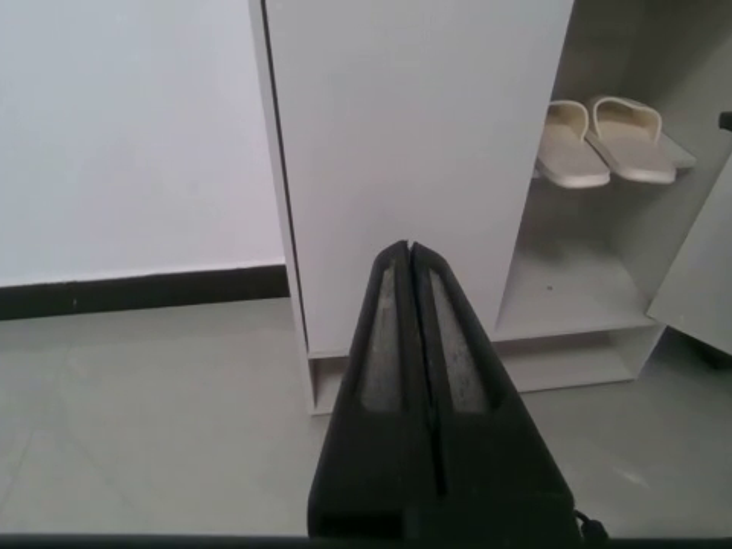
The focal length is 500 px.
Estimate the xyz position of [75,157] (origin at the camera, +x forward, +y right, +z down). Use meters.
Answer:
(0.626, -0.366, -0.147)

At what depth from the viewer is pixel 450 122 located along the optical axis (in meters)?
0.40

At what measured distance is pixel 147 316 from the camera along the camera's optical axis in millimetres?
759

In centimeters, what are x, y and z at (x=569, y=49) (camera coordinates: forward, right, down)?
(62.3, 25.5, -28.3)

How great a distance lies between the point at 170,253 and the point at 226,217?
10.6cm

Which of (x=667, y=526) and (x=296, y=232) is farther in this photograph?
(x=667, y=526)

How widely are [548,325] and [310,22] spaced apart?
446 mm

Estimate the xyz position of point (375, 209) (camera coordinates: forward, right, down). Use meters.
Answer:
(0.446, 0.008, -0.058)

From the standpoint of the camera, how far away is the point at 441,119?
1.312 feet

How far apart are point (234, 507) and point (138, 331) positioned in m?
0.31

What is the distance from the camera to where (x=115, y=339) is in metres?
0.73

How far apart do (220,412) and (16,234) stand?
374 millimetres

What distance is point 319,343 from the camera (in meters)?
0.55

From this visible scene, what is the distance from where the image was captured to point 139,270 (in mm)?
740

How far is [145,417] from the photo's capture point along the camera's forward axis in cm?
65.5

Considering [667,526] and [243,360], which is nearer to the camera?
[667,526]

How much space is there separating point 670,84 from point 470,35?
343 millimetres

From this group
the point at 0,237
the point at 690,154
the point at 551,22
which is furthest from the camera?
the point at 0,237

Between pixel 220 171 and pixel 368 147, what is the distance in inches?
12.72

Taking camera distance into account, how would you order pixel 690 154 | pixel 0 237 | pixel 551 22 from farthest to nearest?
pixel 0 237, pixel 690 154, pixel 551 22

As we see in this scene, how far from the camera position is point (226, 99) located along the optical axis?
60.5 cm

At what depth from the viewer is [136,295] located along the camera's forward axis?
75.2cm
